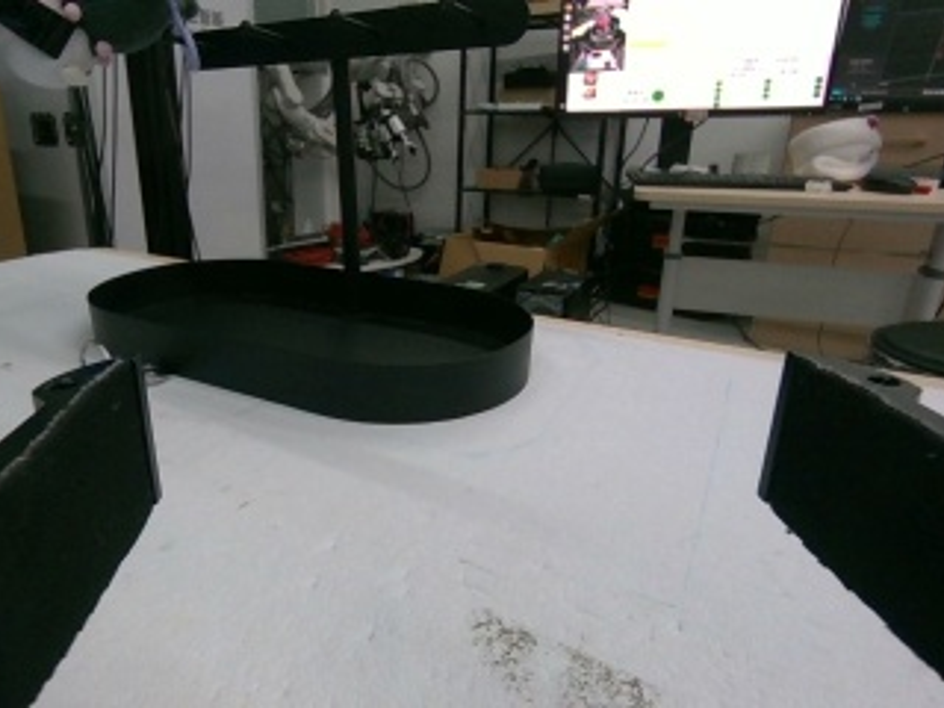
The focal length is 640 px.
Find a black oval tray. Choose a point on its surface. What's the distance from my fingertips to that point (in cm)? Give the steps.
Where the fingertips would meet: at (440, 390), depth ~ 11.2 cm
Black oval tray: at (222, 305), depth ~ 49.1 cm
Forward = object depth - fingertip depth = 49.1 - 11.2 = 37.9 cm
Right of the fingertips ~ -13.6 cm
Down from the fingertips ~ -4.3 cm
Distance = sqrt(forward**2 + right**2 + down**2) = sqrt(37.9**2 + (-13.6)**2 + (-4.3)**2) = 40.5 cm
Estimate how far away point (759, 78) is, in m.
1.467
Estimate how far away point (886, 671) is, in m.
0.165
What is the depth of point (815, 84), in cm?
143.2
